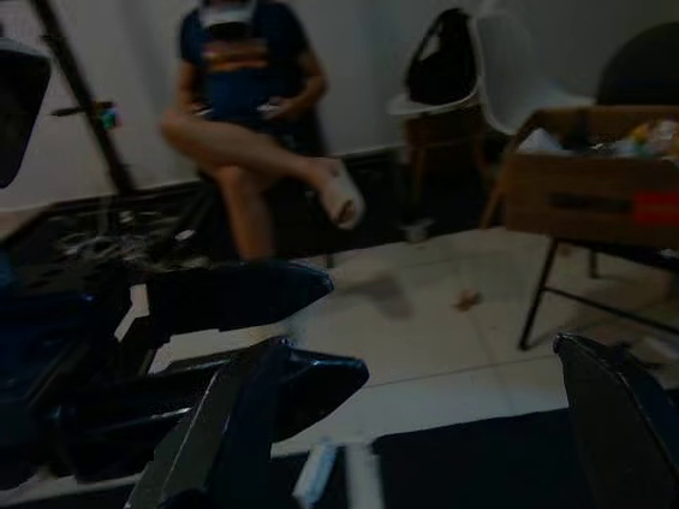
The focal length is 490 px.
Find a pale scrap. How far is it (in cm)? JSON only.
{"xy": [315, 474], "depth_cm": 100.4}
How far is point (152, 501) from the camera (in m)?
0.064
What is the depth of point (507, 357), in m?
1.239
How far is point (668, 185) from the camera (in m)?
0.828
